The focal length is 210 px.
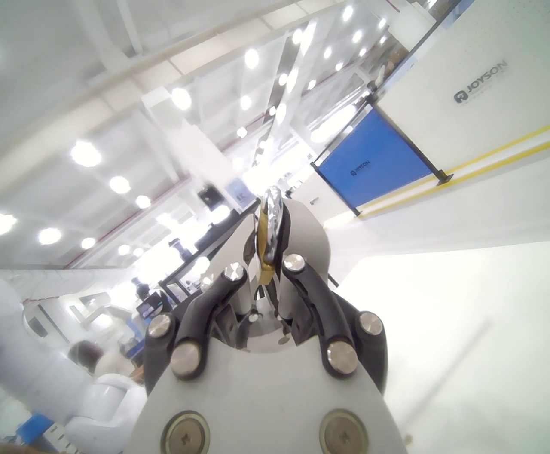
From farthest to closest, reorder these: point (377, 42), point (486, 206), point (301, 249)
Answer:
point (377, 42)
point (486, 206)
point (301, 249)

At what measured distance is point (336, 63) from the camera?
547.2cm

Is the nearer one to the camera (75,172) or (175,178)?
(75,172)

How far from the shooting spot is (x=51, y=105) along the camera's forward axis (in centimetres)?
243.5

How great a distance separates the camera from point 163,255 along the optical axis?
5963 millimetres

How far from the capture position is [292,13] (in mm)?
3298

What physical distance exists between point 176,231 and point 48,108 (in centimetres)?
413.2

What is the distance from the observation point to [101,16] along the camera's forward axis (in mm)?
2111

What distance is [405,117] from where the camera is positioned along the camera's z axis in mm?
1903

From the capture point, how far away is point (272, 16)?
3.221 meters

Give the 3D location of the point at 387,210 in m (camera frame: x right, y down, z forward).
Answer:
(1.480, -0.063, 2.602)

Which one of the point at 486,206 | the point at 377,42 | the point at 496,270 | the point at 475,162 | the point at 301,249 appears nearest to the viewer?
the point at 301,249

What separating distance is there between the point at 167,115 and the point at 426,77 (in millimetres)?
3119

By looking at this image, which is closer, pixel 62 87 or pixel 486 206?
pixel 486 206

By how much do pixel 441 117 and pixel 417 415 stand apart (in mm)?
2227

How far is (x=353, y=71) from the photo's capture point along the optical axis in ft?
19.627

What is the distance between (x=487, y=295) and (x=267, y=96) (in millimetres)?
5750

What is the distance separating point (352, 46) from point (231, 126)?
3812mm

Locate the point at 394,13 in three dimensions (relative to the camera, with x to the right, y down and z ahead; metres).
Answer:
(2.794, -4.592, 4.329)

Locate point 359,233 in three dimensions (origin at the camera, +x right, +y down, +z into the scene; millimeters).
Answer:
(1196, 243, 2815)

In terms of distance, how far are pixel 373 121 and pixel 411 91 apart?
0.462m

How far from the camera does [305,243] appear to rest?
135mm

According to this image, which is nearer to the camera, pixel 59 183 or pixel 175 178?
pixel 59 183
